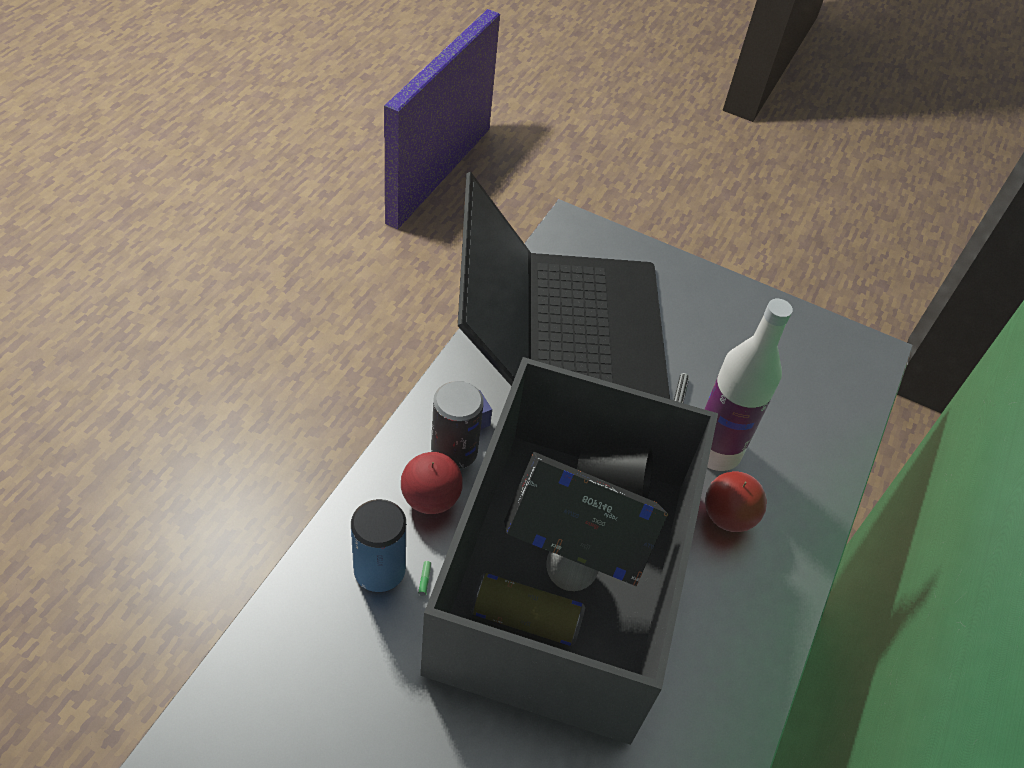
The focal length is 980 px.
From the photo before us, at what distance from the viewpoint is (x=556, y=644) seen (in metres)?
1.21

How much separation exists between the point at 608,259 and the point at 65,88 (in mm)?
2006

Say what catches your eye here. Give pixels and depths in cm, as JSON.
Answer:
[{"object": "bottle", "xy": [746, 388], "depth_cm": 126.1}]

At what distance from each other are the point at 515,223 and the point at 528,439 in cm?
138.1

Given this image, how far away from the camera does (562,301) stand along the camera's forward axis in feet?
5.14

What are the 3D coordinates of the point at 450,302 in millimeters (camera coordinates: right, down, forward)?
(-155, -205, 2470)

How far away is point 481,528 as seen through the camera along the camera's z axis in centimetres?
130.5

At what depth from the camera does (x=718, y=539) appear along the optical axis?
4.373 feet

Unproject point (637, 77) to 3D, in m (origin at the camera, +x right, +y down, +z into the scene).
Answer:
(0.404, -0.987, 3.165)

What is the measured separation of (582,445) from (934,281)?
1732mm

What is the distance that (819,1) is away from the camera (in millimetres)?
3341

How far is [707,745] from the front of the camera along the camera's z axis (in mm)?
1155

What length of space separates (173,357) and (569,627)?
4.713 feet

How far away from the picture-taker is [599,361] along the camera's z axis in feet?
4.91

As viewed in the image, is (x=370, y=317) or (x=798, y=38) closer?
(x=370, y=317)

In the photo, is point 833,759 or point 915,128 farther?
point 915,128

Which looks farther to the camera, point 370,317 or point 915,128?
point 915,128

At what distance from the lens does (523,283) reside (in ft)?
5.10
